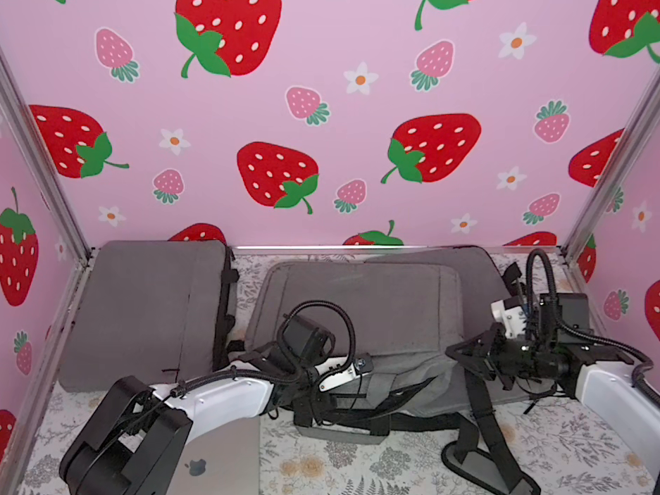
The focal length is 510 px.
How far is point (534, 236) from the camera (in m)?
1.239
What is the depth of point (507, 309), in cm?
84.6
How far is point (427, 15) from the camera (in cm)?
86.5
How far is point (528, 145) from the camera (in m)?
1.063
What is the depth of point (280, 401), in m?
0.701
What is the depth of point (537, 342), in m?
0.767
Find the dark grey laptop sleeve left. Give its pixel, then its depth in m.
(137, 293), 1.201 m
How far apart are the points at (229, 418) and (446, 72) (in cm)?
73.8
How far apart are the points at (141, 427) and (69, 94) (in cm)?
72.8
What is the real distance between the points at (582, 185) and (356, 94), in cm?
55.7
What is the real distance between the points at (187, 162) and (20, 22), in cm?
36.7
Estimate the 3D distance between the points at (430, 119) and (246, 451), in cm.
73.3
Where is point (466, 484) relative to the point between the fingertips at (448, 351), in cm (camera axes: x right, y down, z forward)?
3.4, 23.0, 0.8
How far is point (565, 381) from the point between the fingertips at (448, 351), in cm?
23.5
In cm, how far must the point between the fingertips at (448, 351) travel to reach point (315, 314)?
25.4
